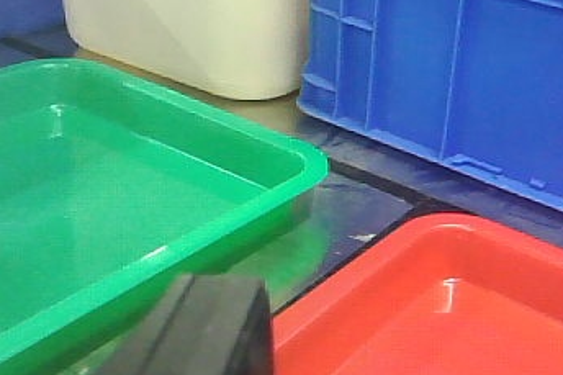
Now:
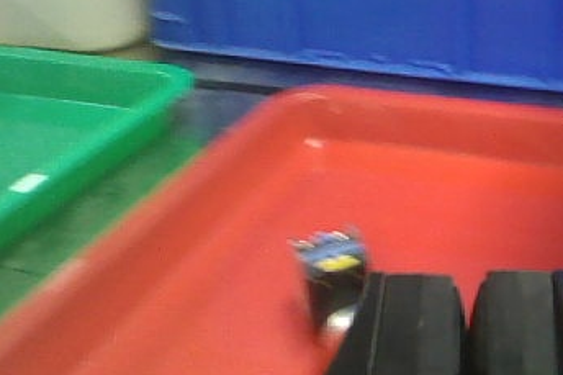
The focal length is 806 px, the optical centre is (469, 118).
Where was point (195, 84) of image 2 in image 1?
[330, 168]
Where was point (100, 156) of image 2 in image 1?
[209, 252]
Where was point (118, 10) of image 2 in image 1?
[269, 63]
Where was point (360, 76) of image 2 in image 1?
[510, 196]
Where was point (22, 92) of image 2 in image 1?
[149, 136]
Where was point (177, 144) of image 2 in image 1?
[295, 244]
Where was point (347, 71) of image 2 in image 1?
[496, 186]
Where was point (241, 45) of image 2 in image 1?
[386, 128]
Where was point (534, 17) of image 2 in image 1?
out of view
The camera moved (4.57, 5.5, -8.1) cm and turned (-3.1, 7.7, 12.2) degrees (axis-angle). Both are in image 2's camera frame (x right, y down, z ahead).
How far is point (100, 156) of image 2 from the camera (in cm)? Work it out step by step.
In image 1: (209, 252)
Lens distortion: small
Corrected for the turn = (209, 252) rotated by (3.1, -7.7, -12.2) degrees = (119, 279)
Parallax in y = 279 - 156 = 123 px
Pixels from centre = 279 - 118 = 161 px
Depth = (focal length * move down - pixels from centre * move ahead) / parallax = (806 * 5.5 - 161 * (-8.1)) / 123 = (4433 - (-1304.1)) / 123 = 5737.1 / 123 = 46.6 cm
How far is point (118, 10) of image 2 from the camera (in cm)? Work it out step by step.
In image 1: (269, 63)
Lens distortion: small
Corrected for the turn = (269, 63) rotated by (3.1, -7.7, -12.2) degrees = (137, 73)
Parallax in y = 73 - 10 = 63 px
Pixels from centre = 73 - 118 = -45 px
Depth = (focal length * move down - pixels from centre * move ahead) / parallax = (806 * 5.5 - (-45) * (-8.1)) / 63 = (4433 - 364.5) / 63 = 4068.5 / 63 = 64.6 cm
